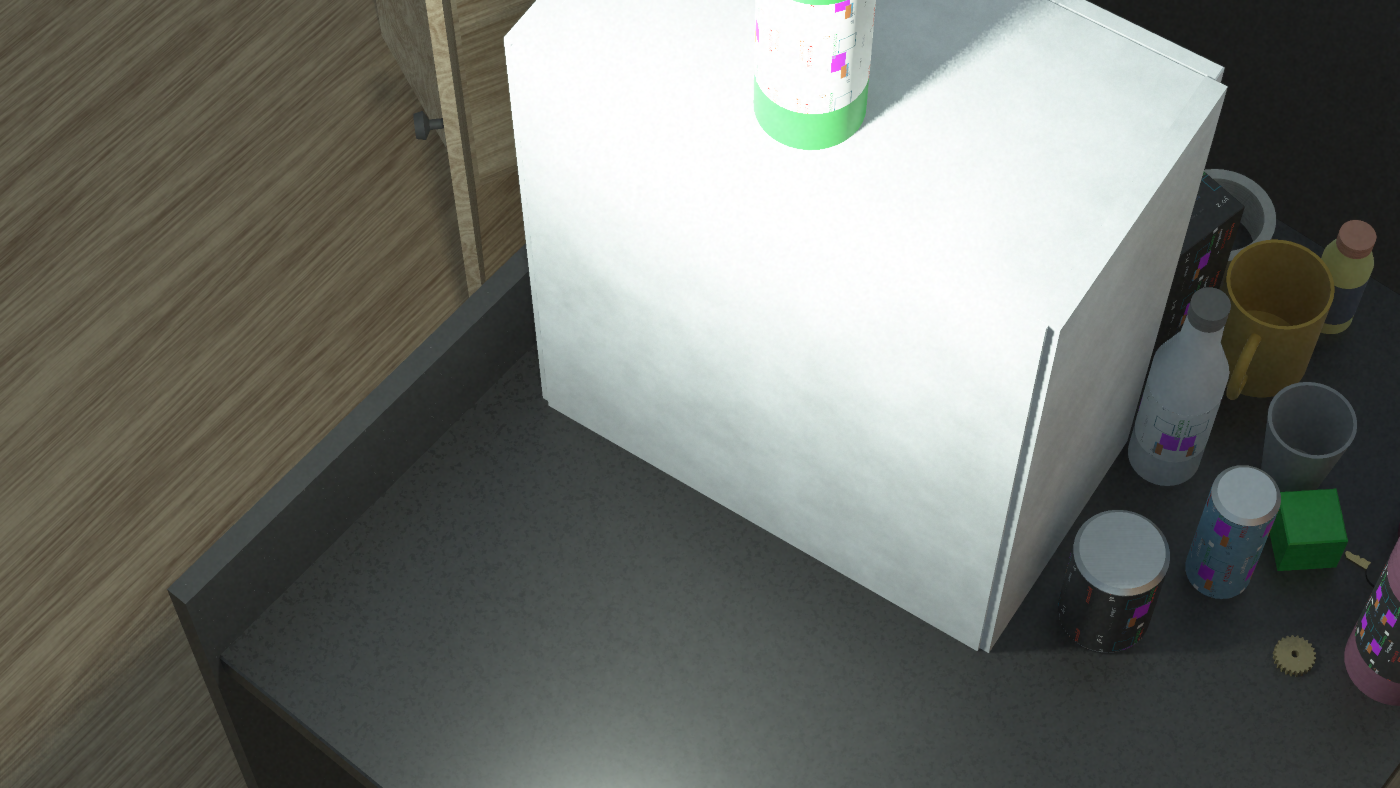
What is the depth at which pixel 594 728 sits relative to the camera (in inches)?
79.18

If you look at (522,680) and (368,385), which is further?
(368,385)

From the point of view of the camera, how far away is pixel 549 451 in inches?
84.19

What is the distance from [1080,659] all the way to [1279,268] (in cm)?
37.9

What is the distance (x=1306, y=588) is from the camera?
2.07 m

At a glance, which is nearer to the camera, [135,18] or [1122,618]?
[1122,618]

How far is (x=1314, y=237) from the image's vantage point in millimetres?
2853

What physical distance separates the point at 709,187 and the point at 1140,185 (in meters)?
0.29

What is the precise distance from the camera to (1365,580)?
207.5cm

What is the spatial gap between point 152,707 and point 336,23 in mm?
938

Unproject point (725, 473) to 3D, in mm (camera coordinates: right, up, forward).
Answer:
(20, -64, 2063)

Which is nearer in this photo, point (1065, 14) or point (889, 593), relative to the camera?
point (1065, 14)

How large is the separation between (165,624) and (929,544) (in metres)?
1.14

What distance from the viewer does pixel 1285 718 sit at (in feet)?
6.61

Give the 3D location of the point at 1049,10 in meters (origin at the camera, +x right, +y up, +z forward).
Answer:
(0.240, 0.263, 1.762)

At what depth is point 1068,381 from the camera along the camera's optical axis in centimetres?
174.8

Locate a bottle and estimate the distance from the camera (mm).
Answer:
(1348, 272), 2119 mm

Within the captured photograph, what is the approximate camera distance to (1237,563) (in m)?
2.01
